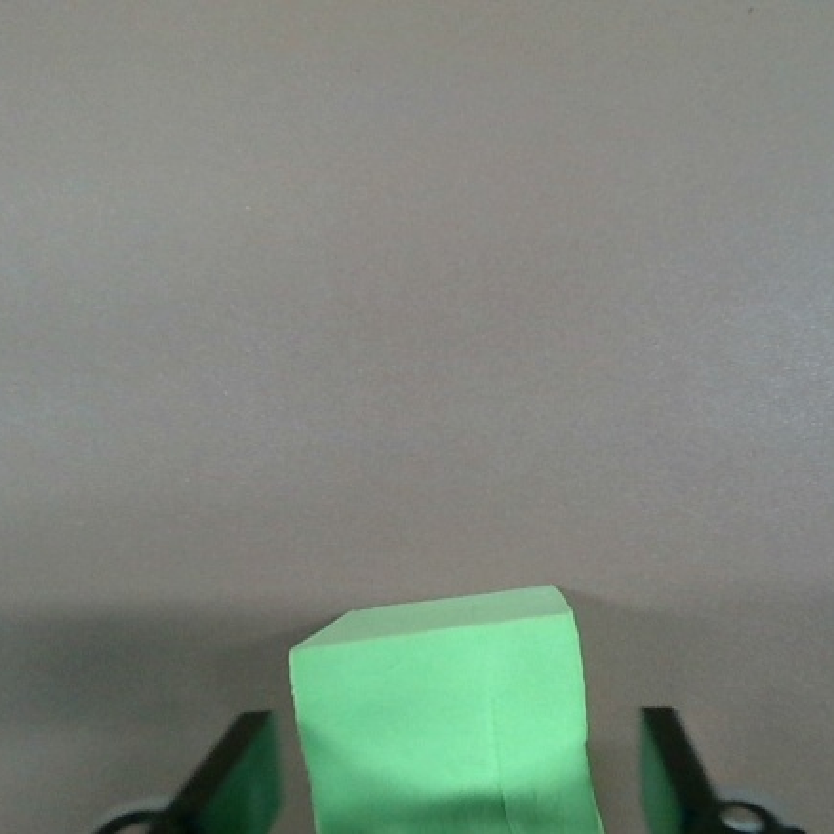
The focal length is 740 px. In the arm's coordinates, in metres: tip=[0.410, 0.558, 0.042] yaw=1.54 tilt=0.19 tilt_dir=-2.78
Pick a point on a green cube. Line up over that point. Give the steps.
Green cube: pixel (448, 754)
Spot straight below the gripper: (460, 728)
Offset right in the image ~ 0.000 m
Offset up in the image ~ 0.001 m
Image right, in the arm's axes = (cos(yaw), sin(yaw)) = (cos(1.54), sin(1.54)) = (0.031, 1.000)
Image up, in the arm's axes = (-sin(yaw), cos(yaw)) = (-1.000, 0.031)
Move = offset right * image right + offset up * image up = 0.000 * (0.031, 1.000) + 0.001 * (-1.000, 0.031) = (-0.001, 0.000) m
Goal = tip + move = (0.410, 0.558) + (-0.001, 0.000) = (0.409, 0.558) m
Length of the move = sqrt((-0.001)**2 + 0.000**2) = 0.001 m
Lined up before the move (within 0.02 m)? 0.001 < 0.02, so yes
